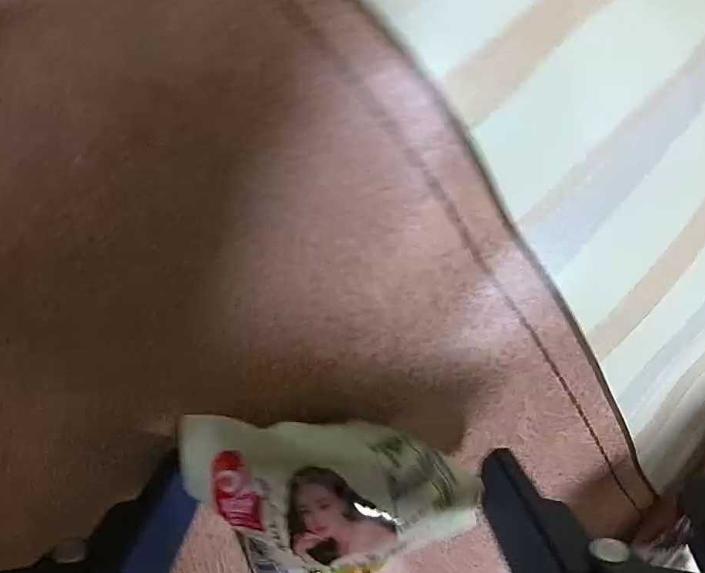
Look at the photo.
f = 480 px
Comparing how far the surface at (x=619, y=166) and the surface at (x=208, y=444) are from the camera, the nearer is the surface at (x=208, y=444).
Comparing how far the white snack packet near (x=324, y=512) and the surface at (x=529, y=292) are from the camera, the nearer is the white snack packet near (x=324, y=512).
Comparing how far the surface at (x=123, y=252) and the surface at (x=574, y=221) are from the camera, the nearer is the surface at (x=123, y=252).
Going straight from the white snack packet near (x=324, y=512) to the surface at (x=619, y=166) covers 11.1 centimeters.
